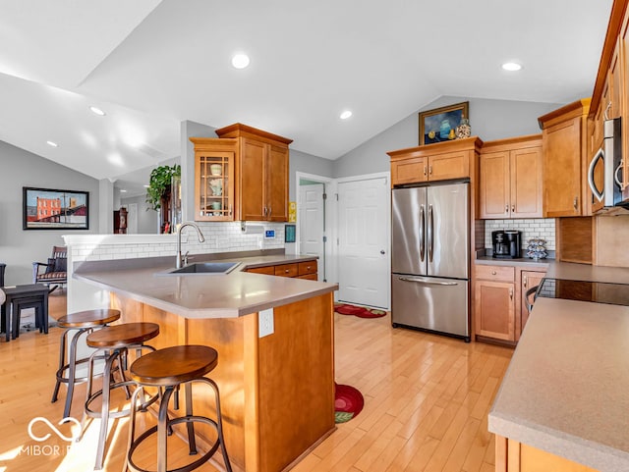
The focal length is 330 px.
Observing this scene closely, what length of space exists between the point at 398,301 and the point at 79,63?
3786 mm

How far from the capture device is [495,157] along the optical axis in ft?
12.0

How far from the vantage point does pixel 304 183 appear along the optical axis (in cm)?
571

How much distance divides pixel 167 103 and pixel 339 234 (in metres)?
3.08

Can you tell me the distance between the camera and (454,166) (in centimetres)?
371

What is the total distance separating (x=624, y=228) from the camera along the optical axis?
8.59 feet

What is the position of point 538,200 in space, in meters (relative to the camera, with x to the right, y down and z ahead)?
(2.28, -0.36, 3.41)

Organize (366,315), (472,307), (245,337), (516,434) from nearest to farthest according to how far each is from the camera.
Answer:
1. (516,434)
2. (245,337)
3. (472,307)
4. (366,315)

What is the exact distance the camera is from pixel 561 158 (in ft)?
9.97

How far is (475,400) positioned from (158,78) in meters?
3.62

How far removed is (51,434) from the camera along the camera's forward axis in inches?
79.1

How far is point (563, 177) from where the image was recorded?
3.04 meters

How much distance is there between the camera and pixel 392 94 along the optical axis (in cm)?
407

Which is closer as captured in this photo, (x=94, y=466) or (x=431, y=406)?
(x=94, y=466)

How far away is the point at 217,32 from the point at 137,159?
3620 millimetres

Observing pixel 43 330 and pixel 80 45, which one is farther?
pixel 43 330

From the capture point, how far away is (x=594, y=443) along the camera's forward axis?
19.8 inches

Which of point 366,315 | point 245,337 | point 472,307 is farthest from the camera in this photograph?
point 366,315

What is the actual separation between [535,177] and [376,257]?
2.24 m

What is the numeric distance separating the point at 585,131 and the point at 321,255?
3654 millimetres

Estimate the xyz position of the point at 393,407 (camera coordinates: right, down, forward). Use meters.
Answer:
(0.54, 1.18, 2.29)

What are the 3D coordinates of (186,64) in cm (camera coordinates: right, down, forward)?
(-108, -145, 283)

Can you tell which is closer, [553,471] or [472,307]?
[553,471]
